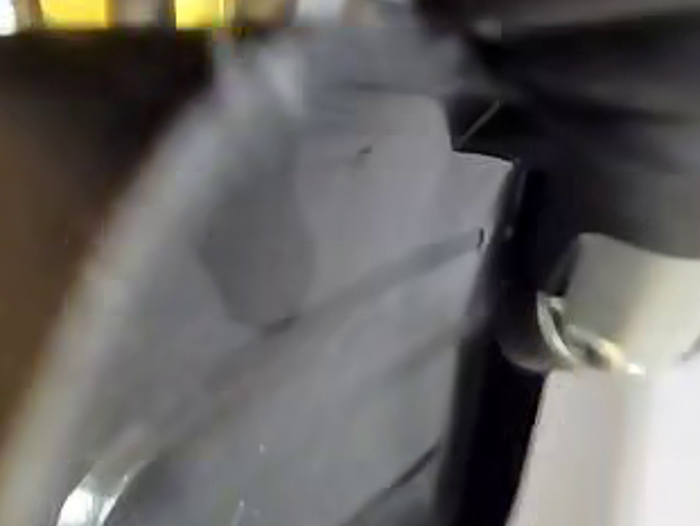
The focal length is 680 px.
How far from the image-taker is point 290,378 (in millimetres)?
78

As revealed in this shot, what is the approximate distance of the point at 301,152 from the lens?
0.070 metres

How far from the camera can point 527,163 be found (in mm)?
88

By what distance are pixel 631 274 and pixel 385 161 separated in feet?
0.110

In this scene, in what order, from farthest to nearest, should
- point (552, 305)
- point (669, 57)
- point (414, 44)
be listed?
point (552, 305) > point (414, 44) > point (669, 57)

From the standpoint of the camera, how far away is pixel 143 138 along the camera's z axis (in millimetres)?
61

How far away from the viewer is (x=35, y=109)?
0.062 m

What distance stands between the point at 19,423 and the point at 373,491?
66 millimetres

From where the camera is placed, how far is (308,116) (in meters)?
0.070

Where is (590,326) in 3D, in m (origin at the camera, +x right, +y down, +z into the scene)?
(0.033, 0.009, 0.102)

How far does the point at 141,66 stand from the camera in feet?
0.214

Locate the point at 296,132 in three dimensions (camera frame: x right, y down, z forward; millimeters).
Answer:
(-5, -13, 70)

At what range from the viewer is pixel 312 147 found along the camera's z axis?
0.071m

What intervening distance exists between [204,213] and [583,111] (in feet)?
0.117

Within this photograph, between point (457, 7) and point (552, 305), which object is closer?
point (457, 7)

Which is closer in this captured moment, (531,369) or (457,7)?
(457,7)

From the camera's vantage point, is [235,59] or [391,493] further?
[391,493]

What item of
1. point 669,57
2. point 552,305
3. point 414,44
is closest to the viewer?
point 669,57

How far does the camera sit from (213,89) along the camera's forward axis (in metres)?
0.064

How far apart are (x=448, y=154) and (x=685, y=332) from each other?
0.044 m

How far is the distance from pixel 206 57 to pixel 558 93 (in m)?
0.032

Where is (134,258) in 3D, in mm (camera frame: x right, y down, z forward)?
(-18, 0, 55)
